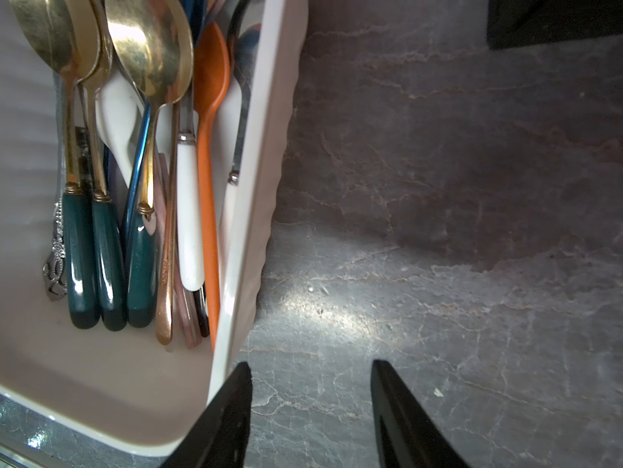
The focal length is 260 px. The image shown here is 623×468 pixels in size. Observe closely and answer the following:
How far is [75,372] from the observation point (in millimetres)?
150

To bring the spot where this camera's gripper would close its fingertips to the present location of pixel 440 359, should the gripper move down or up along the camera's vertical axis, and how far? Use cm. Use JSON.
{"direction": "down", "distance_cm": 1.9}

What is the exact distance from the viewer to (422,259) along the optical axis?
0.146m

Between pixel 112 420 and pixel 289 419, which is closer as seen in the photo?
pixel 112 420

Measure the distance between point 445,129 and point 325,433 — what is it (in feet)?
0.627

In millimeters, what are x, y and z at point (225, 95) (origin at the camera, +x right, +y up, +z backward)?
(-46, 69, -140)

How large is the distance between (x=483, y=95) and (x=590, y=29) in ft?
0.144

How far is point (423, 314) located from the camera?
15.1 centimetres

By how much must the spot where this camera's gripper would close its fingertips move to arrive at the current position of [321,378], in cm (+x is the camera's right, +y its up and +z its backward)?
(0.6, -3.9, -7.7)

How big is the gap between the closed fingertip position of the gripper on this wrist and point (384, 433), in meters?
0.027

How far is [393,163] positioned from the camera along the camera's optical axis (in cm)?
13.9

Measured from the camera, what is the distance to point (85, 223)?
6.25 inches

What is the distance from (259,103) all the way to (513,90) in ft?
0.397

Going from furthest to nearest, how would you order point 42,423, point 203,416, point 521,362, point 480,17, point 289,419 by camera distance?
point 42,423, point 289,419, point 521,362, point 480,17, point 203,416

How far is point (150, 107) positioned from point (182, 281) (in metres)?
0.093

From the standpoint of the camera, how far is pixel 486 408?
0.155m

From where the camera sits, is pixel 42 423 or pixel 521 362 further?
pixel 42 423

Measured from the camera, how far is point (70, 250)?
0.160 meters

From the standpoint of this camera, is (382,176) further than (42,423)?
No

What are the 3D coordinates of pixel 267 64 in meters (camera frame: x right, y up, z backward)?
(-0.013, 0.047, -0.077)

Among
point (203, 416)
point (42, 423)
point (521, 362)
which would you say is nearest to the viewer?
point (203, 416)

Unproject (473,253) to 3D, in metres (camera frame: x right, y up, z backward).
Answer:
(0.086, -0.009, -0.140)

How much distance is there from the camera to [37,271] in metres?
0.180

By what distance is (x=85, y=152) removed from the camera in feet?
0.508

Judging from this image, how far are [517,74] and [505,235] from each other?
0.233 ft

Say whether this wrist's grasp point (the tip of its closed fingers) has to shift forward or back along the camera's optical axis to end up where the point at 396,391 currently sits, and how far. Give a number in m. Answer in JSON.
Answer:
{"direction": "back", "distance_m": 0.018}

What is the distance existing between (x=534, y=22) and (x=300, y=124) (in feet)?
0.367
